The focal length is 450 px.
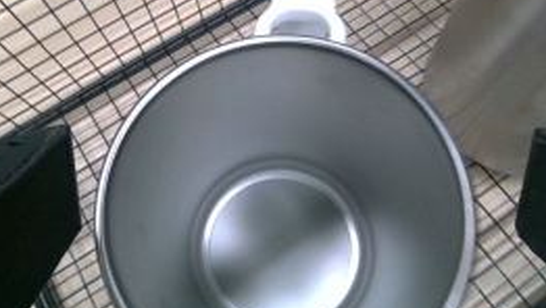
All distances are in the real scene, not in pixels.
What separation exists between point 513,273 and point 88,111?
0.718ft

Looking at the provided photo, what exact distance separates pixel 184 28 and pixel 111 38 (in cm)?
4.2

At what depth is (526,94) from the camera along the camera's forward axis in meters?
0.16

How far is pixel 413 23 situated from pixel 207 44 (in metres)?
0.12

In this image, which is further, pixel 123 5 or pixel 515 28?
pixel 123 5

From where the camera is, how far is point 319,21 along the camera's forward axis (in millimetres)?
141

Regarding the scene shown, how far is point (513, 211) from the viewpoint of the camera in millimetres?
212

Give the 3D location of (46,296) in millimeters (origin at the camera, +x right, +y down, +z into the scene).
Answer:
(-103, 65, 206)

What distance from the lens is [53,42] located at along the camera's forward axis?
0.25 meters

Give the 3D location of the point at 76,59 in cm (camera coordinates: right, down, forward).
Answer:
(-11.1, -5.3, 24.7)

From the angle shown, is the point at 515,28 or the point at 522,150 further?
the point at 522,150

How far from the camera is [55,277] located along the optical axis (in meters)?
0.21

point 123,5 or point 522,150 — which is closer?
point 522,150

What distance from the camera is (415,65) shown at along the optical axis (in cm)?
23.9

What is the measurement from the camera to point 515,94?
163mm

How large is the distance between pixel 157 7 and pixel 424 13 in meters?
0.15

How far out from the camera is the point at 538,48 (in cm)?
14.3

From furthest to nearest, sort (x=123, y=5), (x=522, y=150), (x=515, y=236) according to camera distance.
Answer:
(x=123, y=5) > (x=515, y=236) > (x=522, y=150)

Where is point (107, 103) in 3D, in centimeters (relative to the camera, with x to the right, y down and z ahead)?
(-8.9, -2.8, 23.8)

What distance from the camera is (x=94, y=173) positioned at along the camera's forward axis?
22.6cm

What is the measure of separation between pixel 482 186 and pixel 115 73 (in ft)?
0.64

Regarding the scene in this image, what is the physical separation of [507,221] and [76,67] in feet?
0.76

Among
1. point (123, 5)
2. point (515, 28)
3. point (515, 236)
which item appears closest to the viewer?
point (515, 28)
